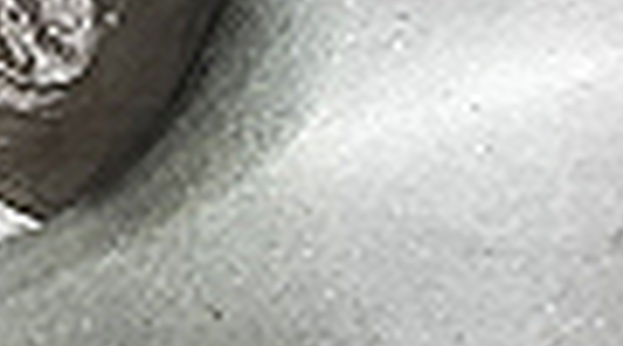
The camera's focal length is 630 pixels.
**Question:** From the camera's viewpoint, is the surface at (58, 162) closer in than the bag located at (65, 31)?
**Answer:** No.

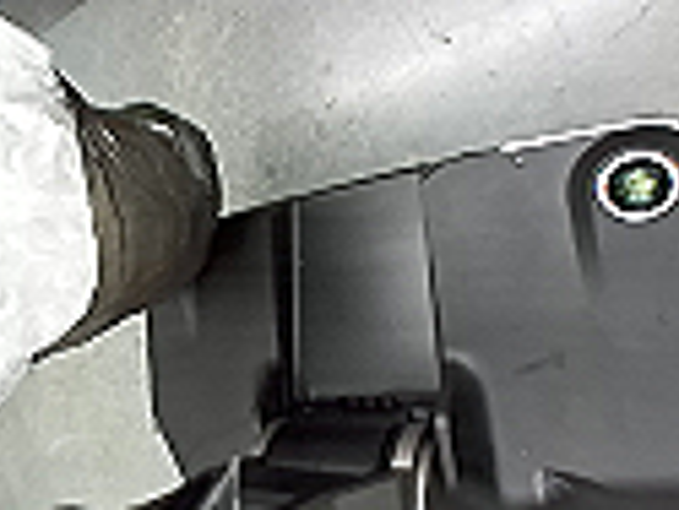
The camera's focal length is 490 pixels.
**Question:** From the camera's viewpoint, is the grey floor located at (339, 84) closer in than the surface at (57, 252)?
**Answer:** No.

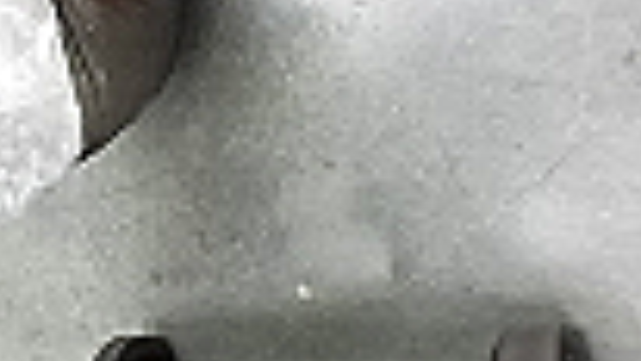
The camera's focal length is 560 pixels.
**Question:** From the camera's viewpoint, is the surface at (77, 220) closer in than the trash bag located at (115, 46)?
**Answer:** No.

